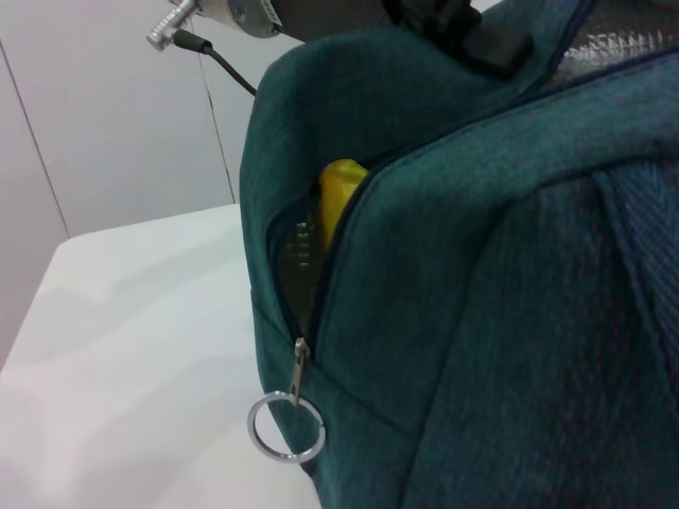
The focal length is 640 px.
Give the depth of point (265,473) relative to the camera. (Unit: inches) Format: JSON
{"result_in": 12.9}
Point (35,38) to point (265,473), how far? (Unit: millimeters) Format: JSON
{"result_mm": 1229}
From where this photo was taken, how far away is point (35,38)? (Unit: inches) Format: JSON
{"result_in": 50.2}
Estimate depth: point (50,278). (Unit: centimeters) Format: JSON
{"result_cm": 57.0}
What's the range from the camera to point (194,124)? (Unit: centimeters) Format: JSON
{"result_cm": 138.2}
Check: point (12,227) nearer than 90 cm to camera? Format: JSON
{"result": false}
